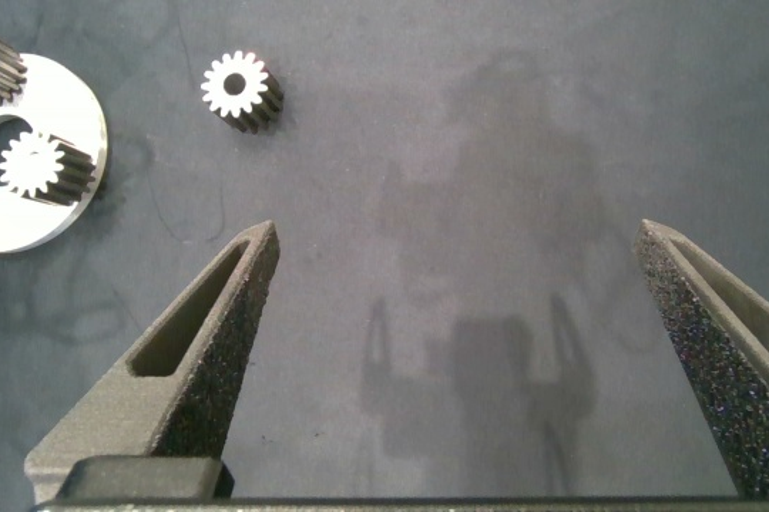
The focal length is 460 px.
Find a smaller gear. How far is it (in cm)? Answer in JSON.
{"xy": [47, 168], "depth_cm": 27.7}
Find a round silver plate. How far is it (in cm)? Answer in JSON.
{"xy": [13, 222], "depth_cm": 29.9}
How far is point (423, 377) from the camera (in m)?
0.270
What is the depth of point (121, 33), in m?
0.319
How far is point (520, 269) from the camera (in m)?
0.272
